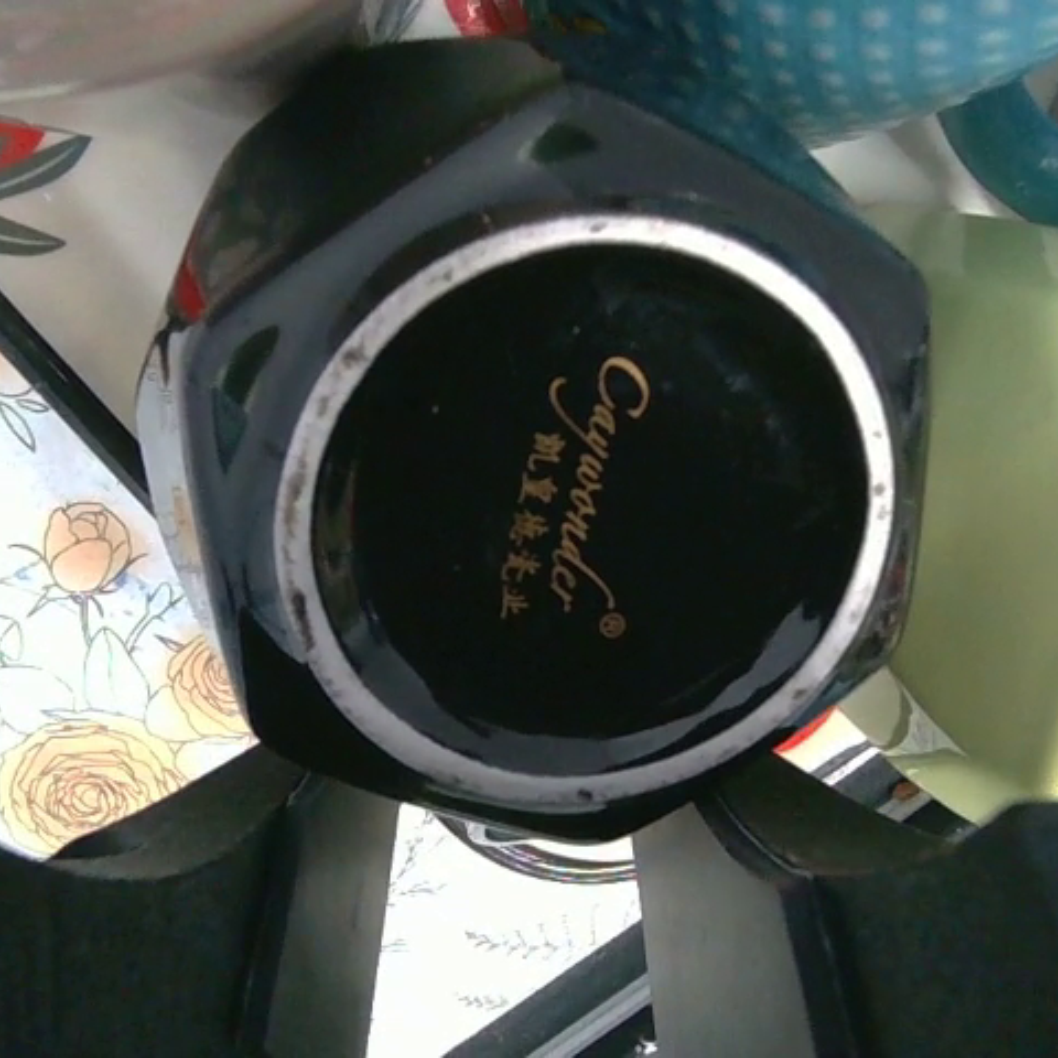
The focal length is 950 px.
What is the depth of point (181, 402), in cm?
6.8
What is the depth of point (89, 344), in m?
0.159
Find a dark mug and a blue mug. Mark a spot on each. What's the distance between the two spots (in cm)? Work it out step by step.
Dark mug: pixel (530, 402), depth ≈ 6.8 cm
Blue mug: pixel (840, 65), depth ≈ 9.7 cm
Difference across the image ≈ 5.1 cm
Depth difference = 9.7 - 6.8 = 2.9 cm
Distance = sqrt(difference across the image^2 + depth difference^2) = sqrt(5.1^2 + 2.9^2) = 5.9 cm
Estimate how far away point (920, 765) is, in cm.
10.9
